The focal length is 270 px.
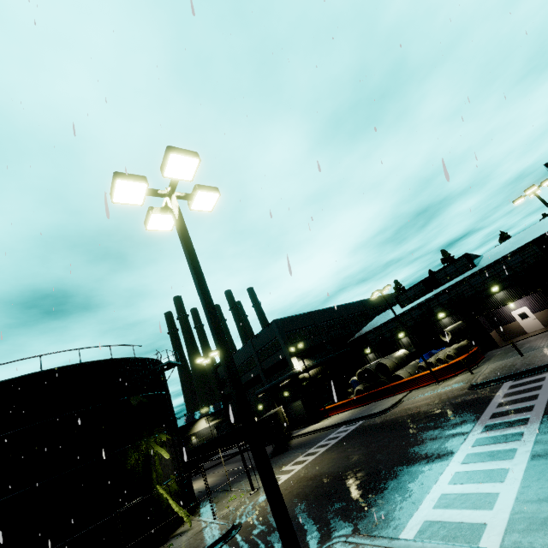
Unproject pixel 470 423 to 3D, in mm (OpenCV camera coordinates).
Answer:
(9912, 7536, 13820)

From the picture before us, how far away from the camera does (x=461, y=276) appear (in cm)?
3275

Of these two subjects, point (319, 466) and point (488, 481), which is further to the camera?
point (319, 466)

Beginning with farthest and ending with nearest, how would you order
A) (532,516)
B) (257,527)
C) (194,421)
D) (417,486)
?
(194,421) → (257,527) → (417,486) → (532,516)

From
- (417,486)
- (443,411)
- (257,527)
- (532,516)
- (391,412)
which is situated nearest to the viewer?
(532,516)

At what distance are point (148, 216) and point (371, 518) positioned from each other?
12.5 metres

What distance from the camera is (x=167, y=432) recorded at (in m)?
21.9

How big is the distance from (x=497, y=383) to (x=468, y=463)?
10.3 metres

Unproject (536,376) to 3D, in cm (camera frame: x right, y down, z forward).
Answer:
(1531, 597, 1598)

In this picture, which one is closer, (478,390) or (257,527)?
(257,527)

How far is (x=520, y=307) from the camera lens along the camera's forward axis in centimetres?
2902

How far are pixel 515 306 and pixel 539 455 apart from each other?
26881mm

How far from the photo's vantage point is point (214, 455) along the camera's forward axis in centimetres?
4291

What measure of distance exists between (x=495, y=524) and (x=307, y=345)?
36.3 m

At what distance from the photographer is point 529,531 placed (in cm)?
637

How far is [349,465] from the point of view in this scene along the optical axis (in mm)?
15930

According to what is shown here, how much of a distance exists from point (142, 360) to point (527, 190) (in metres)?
31.7

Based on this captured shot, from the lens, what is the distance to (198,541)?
47.4 ft

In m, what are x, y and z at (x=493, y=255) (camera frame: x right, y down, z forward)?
(25.90, -2.17, 32.31)

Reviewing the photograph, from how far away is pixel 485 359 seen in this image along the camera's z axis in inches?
1046

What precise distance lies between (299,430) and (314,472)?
20.3 meters

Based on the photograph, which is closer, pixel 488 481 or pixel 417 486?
pixel 488 481

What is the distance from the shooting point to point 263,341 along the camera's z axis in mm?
44812
